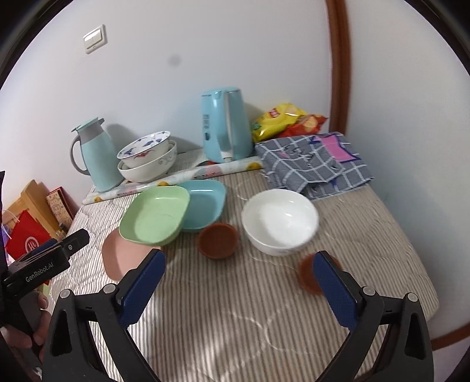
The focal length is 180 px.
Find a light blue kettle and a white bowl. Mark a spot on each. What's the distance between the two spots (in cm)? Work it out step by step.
Light blue kettle: at (226, 126), depth ≈ 38.1 cm
White bowl: at (279, 220), depth ≈ 32.0 cm
Difference across the image ≈ 22.6 cm
Depth difference = 38.1 - 32.0 = 6.1 cm
Straight-line distance = sqrt(difference across the image^2 + depth difference^2) = sqrt(22.6^2 + 6.1^2) = 23.4 cm
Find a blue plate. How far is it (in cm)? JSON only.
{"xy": [208, 194], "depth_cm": 41.6}
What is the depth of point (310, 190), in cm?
37.9
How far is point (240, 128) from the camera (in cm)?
45.5
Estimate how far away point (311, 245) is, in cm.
29.9
